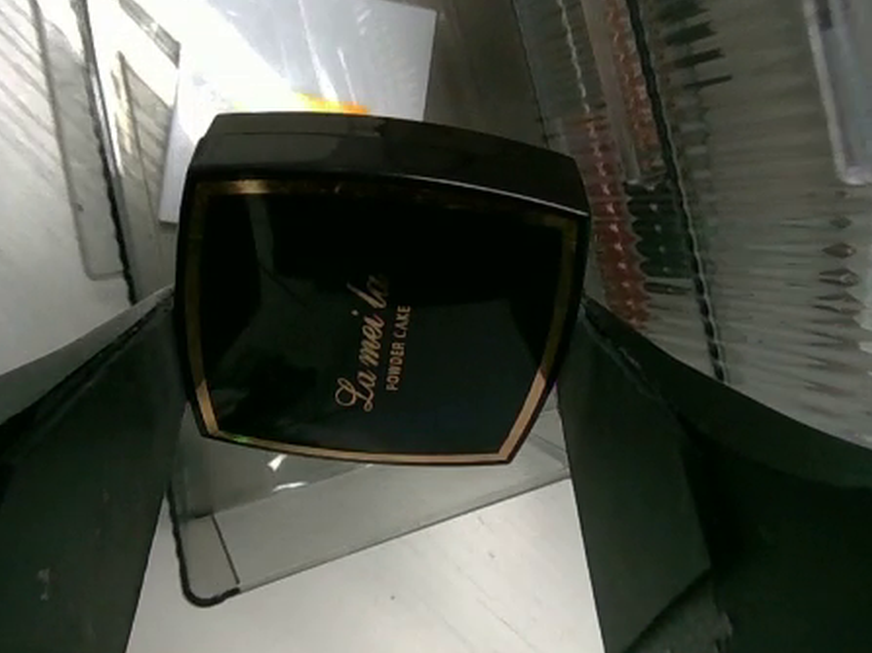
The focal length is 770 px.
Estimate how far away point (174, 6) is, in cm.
23.2
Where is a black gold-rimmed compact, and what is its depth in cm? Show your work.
Location: (381, 269)
Opposite edges: (177, 268), (575, 312)
Apparent span = √((575 − 177)² + (312 − 268)²) = 400 px
Actual span ≈ 6.5 cm
Distance from the camera = focal length × actual span / apparent span = 770 × 6.5 / 400 = 12.5 cm
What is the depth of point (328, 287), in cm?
12.3
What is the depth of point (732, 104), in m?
0.142
